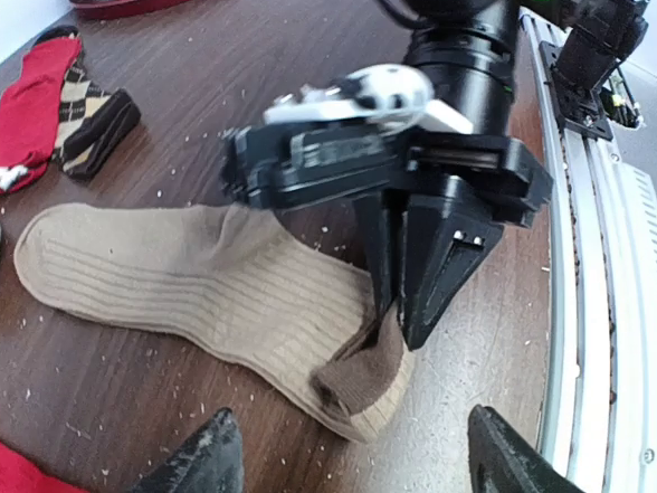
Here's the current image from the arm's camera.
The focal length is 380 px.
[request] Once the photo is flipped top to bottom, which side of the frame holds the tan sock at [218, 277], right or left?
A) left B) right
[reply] A
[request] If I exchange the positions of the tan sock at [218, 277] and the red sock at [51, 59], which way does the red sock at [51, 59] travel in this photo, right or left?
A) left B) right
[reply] B
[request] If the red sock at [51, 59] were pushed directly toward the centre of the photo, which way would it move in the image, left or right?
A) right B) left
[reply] A
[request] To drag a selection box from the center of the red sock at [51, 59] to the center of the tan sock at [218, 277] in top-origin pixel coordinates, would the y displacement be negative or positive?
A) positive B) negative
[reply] A
